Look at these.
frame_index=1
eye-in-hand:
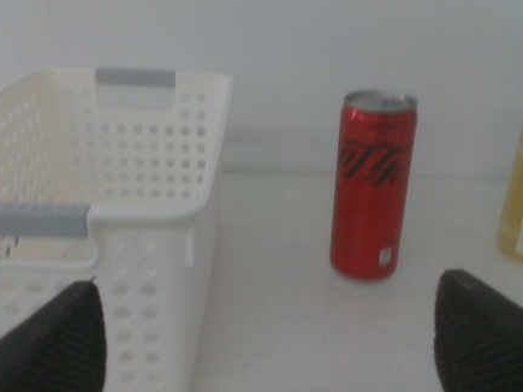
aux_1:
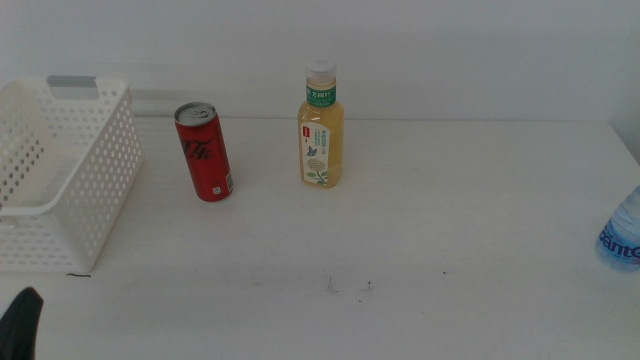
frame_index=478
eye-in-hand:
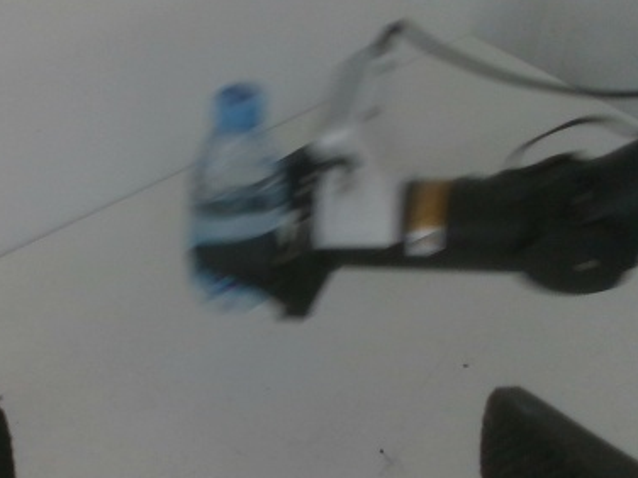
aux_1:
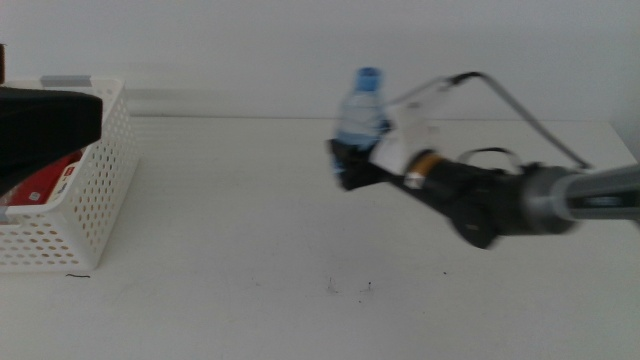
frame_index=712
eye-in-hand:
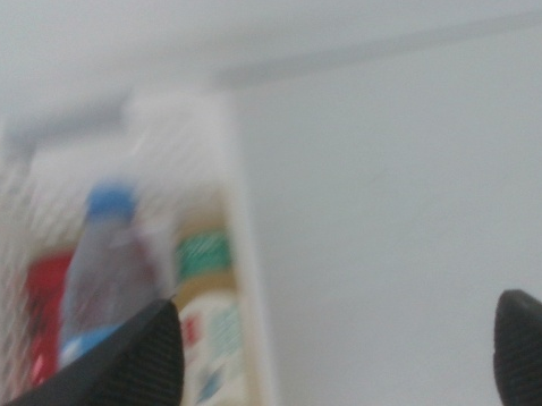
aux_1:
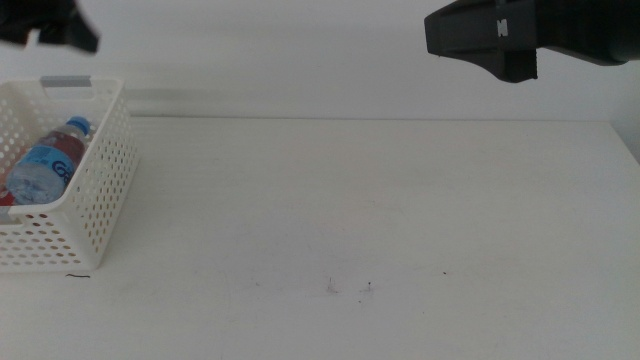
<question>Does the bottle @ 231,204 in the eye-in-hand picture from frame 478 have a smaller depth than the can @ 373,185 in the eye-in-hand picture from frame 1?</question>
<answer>no</answer>
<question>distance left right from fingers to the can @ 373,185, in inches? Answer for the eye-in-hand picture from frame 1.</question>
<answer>3.4 inches right</answer>
